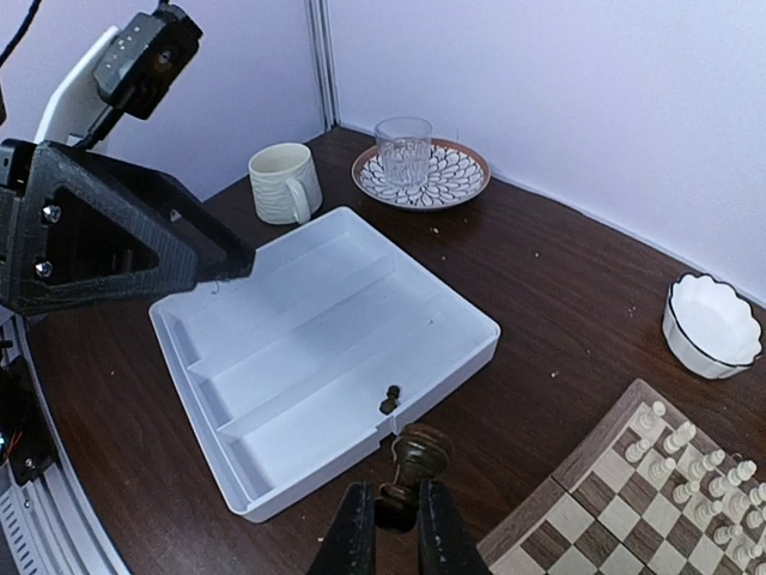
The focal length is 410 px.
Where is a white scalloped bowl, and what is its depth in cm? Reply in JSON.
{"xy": [711, 330], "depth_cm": 38.8}
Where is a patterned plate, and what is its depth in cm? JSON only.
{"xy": [459, 173], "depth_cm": 61.8}
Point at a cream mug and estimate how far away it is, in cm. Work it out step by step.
Pixel: (280, 206)
Edges: (252, 191), (317, 178)
Apparent span = √((317 - 252)² + (191 - 178)²) = 66 px
Actual span ≈ 9.3 cm
Distance = focal length × actual span / apparent span = 410 × 9.3 / 66 = 57.8 cm
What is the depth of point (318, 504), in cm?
30.3
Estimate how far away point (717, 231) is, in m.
0.443
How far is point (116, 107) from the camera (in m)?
0.143
